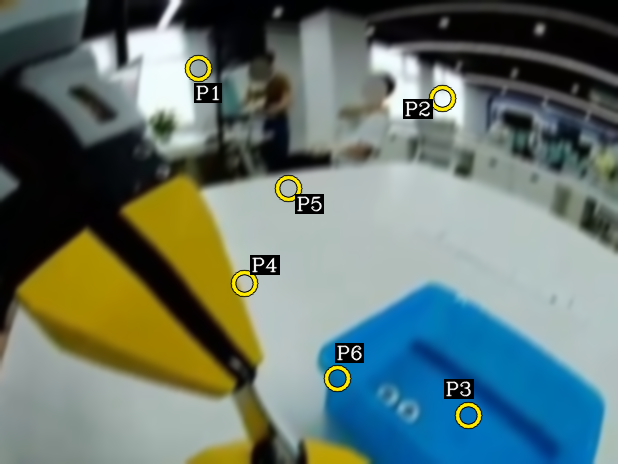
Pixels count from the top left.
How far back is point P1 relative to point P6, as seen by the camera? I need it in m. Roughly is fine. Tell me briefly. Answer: Point P1 is 3.43 meters farther back.
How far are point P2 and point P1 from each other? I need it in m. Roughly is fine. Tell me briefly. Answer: It comes to 4.40 meters.
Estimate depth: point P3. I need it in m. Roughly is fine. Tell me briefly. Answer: It's roughly 0.16 meters from the lens.
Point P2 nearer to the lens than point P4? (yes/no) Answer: no
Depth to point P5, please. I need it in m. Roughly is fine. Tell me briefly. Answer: Looks like 0.66 meters.
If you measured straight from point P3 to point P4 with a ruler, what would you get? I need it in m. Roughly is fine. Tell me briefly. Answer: roughly 0.25 meters
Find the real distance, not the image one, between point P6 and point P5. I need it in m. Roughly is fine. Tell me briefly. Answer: I'd say 0.55 meters.
